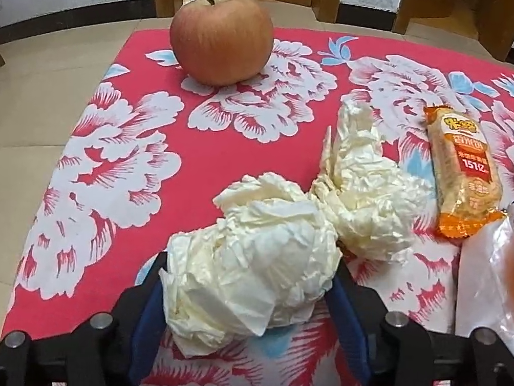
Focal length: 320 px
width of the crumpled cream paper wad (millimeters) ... 59
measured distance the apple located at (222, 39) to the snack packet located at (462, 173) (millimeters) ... 160
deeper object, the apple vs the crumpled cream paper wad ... apple
